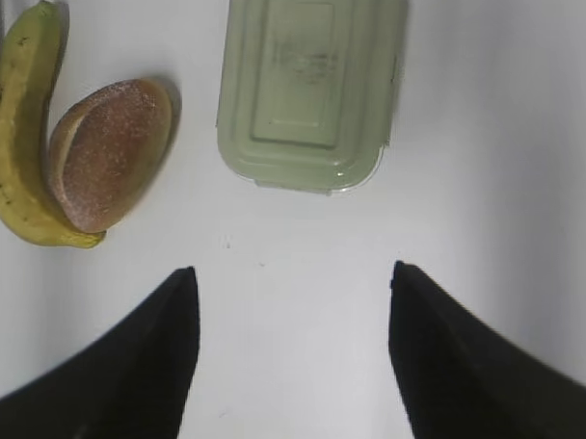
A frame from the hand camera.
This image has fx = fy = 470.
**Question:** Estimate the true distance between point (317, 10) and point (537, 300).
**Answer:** 22.7 centimetres

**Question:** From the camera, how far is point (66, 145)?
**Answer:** 32.1 centimetres

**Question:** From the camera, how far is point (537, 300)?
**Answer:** 30.6 centimetres

